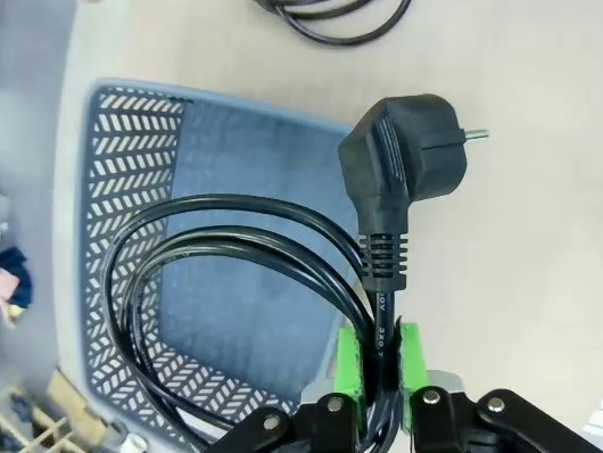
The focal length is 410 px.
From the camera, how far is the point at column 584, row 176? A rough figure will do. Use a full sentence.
In this image, the depth of the point at column 584, row 176 is roughly 0.28 m.
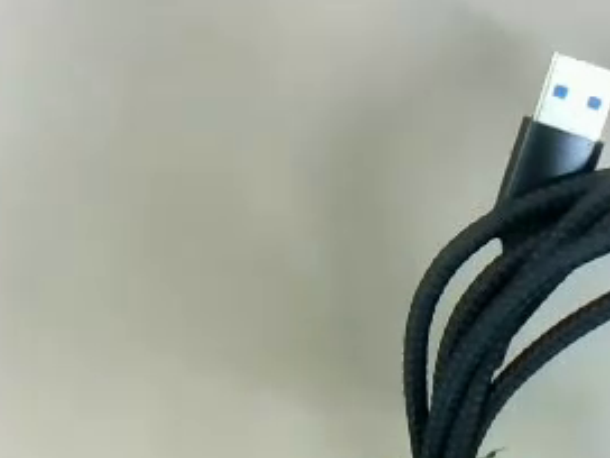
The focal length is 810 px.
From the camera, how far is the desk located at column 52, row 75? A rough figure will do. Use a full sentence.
In this image, the depth of the desk located at column 52, row 75 is roughly 0.19 m.
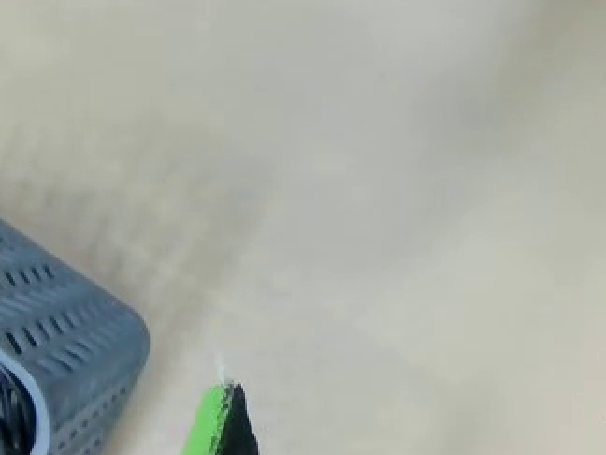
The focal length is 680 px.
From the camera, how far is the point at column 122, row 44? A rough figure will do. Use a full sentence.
In this image, the depth of the point at column 122, row 44 is roughly 0.33 m.
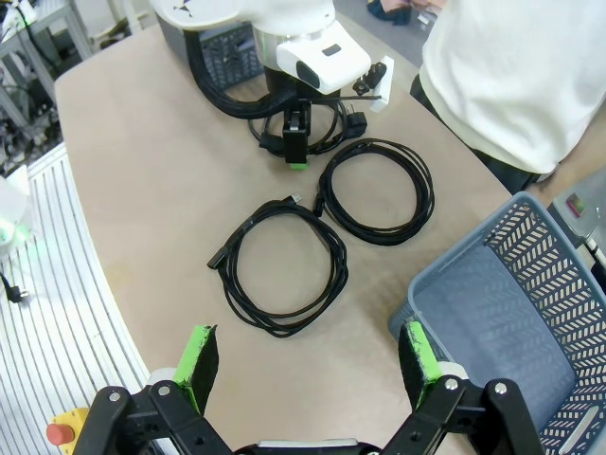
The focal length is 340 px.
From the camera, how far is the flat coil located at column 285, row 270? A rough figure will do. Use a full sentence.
In this image, the depth of the flat coil located at column 285, row 270 is roughly 0.44 m.
